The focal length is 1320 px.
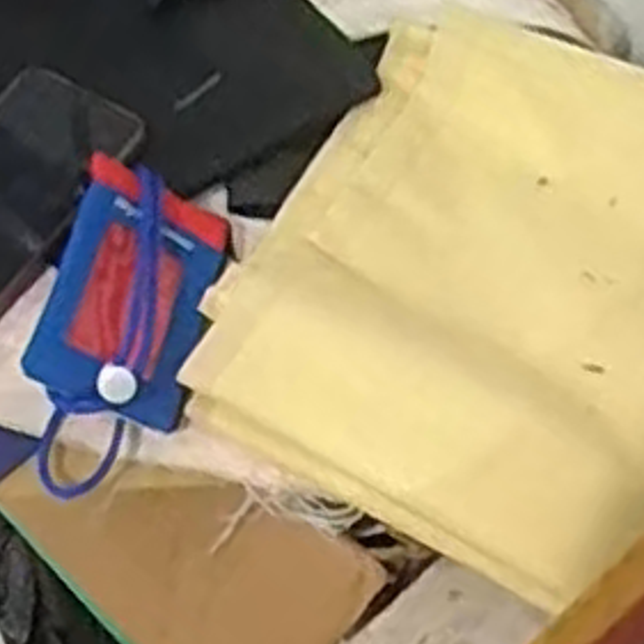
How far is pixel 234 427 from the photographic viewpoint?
606mm

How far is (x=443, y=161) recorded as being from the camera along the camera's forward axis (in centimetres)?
70.2

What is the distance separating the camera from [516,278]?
0.66 m

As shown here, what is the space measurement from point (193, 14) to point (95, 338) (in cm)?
22.0

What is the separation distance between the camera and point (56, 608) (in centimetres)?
114.2

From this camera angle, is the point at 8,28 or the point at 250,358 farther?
the point at 8,28

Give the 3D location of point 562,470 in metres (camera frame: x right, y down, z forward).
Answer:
(0.104, 0.066, 0.590)

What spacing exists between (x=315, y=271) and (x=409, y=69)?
6.11 inches

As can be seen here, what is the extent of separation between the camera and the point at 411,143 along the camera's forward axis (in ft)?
2.31

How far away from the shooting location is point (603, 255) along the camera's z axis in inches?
26.55

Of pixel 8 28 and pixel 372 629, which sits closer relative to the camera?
pixel 372 629

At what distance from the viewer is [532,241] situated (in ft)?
2.23

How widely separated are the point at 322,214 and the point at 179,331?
0.10m

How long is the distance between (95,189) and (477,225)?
7.67 inches

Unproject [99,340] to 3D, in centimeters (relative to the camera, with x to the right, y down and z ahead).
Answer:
(-10.2, 0.8, 60.5)

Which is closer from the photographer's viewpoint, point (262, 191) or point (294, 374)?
point (294, 374)

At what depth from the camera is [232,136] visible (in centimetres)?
70.3

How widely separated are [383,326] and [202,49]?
205 millimetres

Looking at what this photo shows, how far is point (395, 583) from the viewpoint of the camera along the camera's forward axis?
612 millimetres

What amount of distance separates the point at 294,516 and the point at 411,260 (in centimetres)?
14.2

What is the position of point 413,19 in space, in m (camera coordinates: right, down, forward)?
(0.047, -0.159, 0.728)
